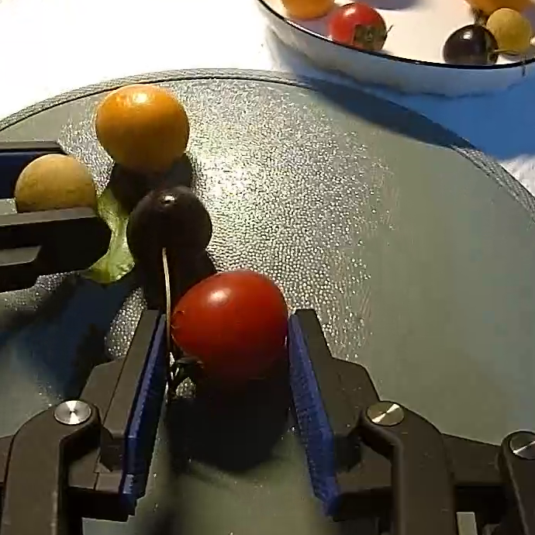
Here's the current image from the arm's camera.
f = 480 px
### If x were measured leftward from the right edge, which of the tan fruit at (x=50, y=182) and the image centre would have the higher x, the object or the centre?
the object

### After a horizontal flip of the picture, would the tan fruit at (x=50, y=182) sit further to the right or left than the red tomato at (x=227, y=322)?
right

